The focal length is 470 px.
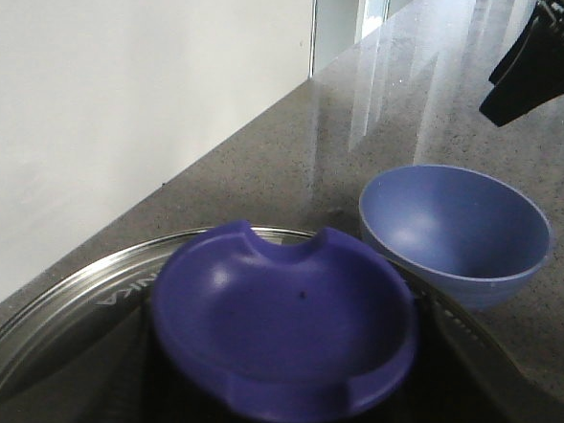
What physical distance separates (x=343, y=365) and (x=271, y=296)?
25 mm

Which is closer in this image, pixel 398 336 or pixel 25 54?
pixel 398 336

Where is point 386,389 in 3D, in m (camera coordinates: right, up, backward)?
(0.020, -0.034, -0.092)

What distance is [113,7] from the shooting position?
1.246 ft

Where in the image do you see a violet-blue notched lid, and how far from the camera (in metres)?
(282, 326), 0.113 metres

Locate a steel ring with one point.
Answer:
(72, 290)

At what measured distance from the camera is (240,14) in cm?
53.5

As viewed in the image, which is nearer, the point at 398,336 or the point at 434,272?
the point at 398,336

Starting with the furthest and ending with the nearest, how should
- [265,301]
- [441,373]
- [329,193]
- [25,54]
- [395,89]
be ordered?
[395,89], [329,193], [25,54], [265,301], [441,373]

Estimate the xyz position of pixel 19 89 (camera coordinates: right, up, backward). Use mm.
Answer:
(-182, 85, -333)

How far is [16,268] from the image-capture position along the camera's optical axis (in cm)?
37.9

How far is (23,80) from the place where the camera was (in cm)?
33.4

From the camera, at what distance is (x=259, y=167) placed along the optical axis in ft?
1.756

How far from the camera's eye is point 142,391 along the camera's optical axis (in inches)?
3.56

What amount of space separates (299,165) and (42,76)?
11.02 inches

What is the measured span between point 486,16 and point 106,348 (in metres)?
1.146

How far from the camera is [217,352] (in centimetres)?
10.5

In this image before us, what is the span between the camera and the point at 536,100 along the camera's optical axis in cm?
31.1

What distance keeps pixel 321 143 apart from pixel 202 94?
15.7 cm
